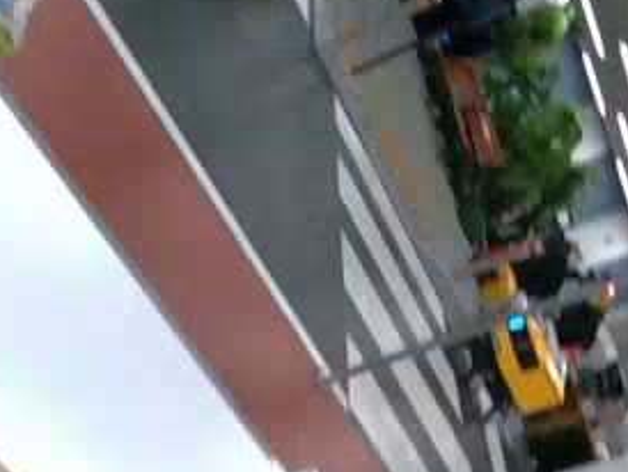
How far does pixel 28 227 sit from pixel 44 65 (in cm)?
212.6

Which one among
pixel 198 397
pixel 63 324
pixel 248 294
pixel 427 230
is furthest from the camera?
pixel 427 230

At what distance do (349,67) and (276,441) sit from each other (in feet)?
15.041

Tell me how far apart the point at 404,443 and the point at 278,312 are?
1565 millimetres

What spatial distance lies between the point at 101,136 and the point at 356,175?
3767mm

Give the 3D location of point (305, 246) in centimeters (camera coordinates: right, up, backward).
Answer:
(-4.6, -5.7, -450.5)

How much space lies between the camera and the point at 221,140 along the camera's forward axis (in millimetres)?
3869

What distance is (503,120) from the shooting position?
1159.8cm

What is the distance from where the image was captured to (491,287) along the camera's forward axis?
9.445m

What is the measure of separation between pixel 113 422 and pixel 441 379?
20.322 feet

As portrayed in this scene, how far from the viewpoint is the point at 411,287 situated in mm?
6771

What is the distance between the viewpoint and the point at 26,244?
0.585 m

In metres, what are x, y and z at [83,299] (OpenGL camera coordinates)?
(-0.163, -0.045, -0.627)

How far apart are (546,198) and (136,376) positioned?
10967mm

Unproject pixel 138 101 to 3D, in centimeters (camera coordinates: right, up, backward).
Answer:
(-61.1, 46.1, -315.4)

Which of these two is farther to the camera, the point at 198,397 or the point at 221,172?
the point at 221,172

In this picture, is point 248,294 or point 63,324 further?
point 248,294

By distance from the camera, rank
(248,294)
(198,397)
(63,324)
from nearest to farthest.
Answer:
1. (63,324)
2. (198,397)
3. (248,294)

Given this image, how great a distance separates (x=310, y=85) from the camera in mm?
6180

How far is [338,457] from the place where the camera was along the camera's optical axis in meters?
3.721

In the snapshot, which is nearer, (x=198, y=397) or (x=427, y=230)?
(x=198, y=397)

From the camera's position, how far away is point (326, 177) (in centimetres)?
554.7

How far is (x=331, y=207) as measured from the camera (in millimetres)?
5380
